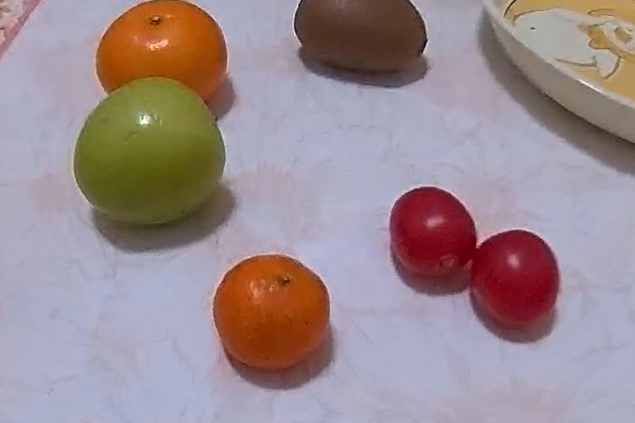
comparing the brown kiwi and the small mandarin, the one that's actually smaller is the small mandarin.
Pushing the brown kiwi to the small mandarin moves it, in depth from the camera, closer
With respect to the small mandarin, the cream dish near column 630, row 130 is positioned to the right in the frame.
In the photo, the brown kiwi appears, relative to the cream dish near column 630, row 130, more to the left.
